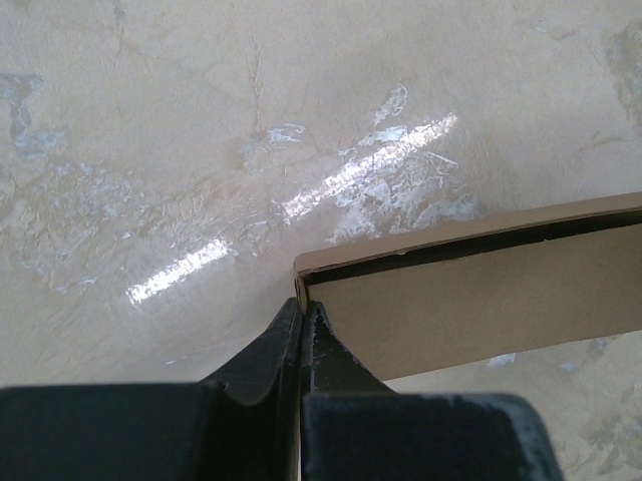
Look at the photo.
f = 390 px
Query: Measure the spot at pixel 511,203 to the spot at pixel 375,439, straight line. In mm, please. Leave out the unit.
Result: 272
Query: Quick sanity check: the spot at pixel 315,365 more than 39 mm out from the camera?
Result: yes
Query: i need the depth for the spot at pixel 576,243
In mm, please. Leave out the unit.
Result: 169
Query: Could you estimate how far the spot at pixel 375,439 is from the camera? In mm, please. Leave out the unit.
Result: 30
